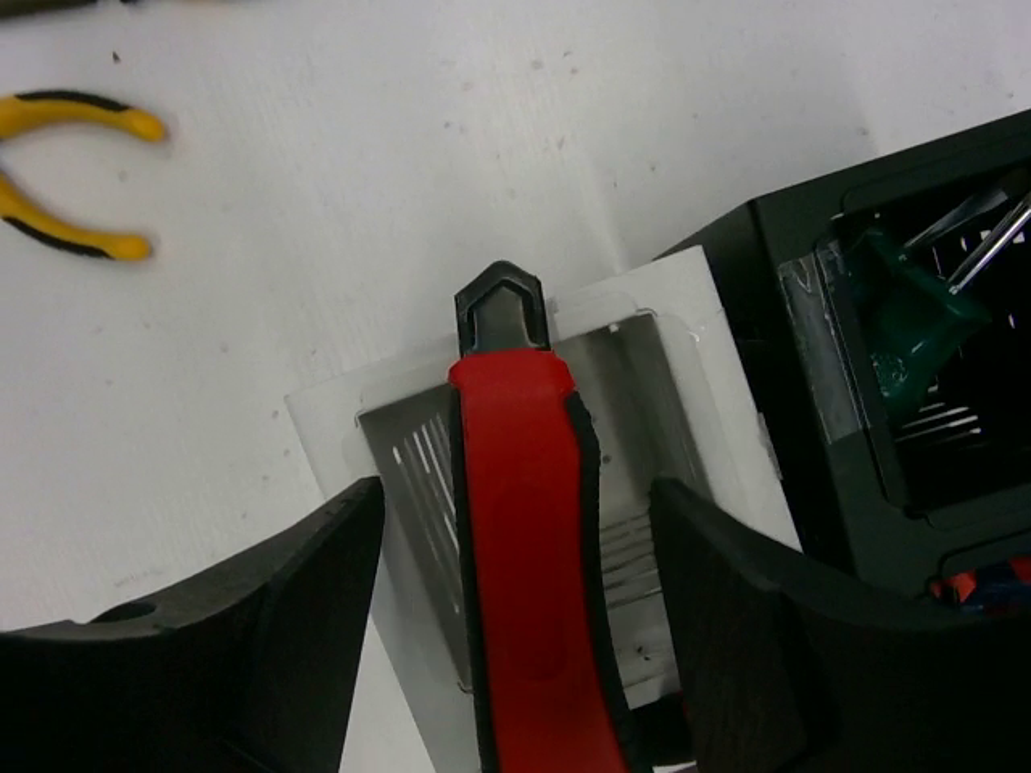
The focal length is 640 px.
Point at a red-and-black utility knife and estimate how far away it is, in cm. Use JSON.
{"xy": [553, 715], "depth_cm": 12.9}
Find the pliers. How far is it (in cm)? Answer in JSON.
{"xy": [41, 108], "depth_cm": 25.5}
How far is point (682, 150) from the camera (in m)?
0.268
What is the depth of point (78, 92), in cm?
25.5
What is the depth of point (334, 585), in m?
0.107
